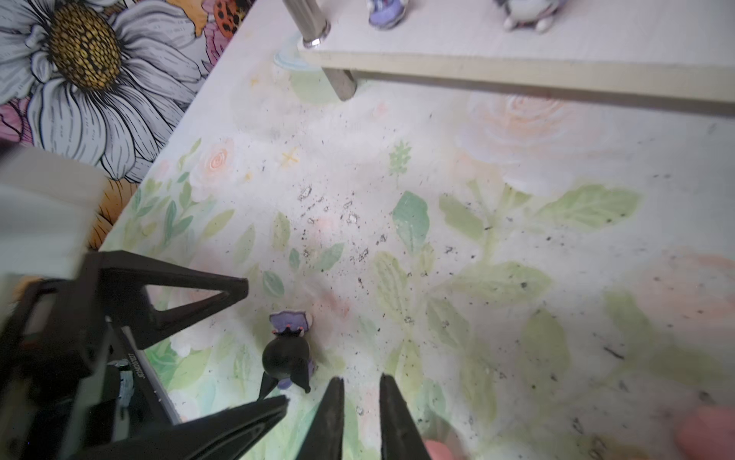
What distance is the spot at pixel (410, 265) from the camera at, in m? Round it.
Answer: Approx. 0.20 m
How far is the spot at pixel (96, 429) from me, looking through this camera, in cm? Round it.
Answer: Approx. 12 cm
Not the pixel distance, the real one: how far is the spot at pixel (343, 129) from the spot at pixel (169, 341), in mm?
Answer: Approx. 300 mm
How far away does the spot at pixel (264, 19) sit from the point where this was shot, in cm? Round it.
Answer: Approx. 45 cm
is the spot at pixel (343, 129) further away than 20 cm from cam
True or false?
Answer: True
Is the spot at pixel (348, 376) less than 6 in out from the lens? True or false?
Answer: False
